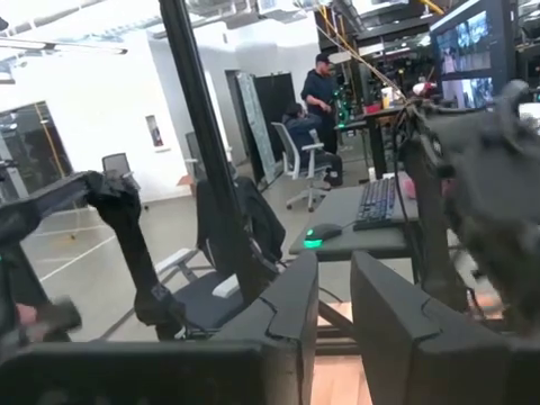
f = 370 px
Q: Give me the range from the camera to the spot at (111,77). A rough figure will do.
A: Roughly 5.4 m.
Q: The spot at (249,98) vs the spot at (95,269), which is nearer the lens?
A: Should be the spot at (95,269).
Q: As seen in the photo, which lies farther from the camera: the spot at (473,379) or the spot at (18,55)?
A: That would be the spot at (18,55).
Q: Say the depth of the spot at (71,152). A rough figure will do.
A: 5.6 m.
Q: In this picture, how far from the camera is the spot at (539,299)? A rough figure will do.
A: Estimated at 0.3 m.
